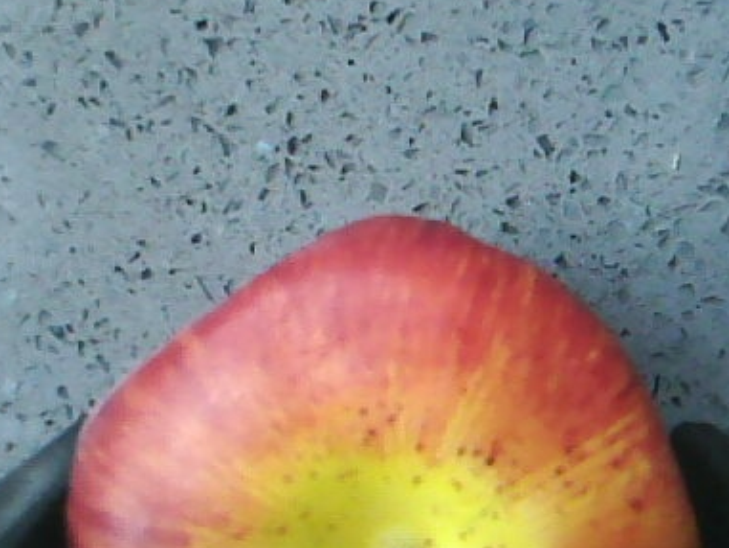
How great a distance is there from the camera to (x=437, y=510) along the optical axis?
88 millimetres

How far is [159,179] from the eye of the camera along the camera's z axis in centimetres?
15.6

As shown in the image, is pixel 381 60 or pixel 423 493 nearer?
pixel 423 493

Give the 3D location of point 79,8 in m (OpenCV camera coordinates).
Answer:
(-0.047, -0.044, 0.157)

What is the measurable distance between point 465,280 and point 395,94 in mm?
73

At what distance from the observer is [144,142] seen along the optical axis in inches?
6.15

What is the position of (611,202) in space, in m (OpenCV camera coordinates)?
(0.041, -0.012, 0.155)

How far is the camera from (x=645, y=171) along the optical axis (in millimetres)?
155

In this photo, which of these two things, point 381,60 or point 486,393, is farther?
point 381,60

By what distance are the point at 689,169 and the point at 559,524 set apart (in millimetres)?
87

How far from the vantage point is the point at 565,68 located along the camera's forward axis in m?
0.15

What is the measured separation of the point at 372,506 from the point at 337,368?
0.01 meters

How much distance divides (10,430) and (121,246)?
0.112ft

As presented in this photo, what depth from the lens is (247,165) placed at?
0.16 meters

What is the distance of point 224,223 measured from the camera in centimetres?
15.6

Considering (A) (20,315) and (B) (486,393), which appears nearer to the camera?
(B) (486,393)

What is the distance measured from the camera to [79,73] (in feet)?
0.51

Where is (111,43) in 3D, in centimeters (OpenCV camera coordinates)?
(-4.1, -3.8, 15.7)

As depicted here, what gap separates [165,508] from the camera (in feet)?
0.29

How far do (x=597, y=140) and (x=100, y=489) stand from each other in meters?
0.10

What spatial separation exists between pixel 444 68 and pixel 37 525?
9.7 centimetres
